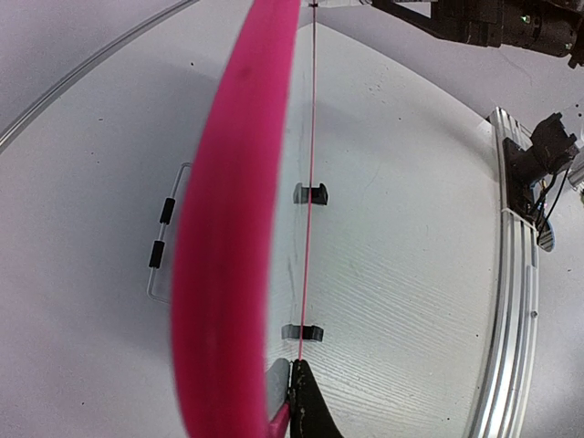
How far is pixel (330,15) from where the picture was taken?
Roughly 57.3 centimetres

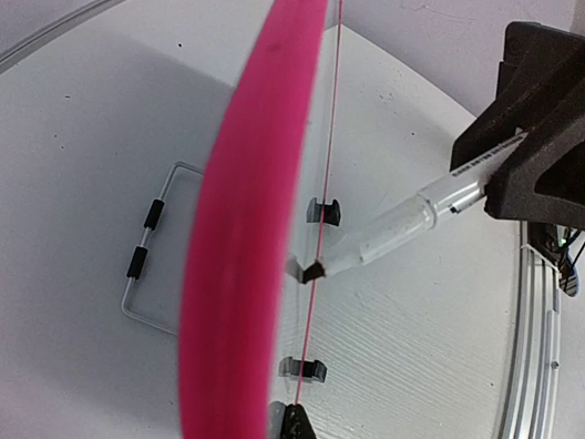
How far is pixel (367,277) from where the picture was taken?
Roughly 37.2 centimetres

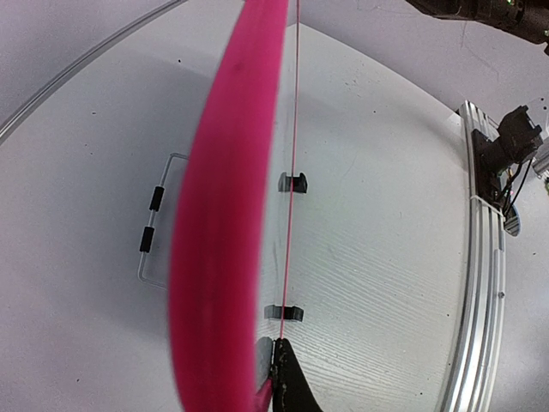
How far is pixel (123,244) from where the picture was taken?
Roughly 28.3 centimetres

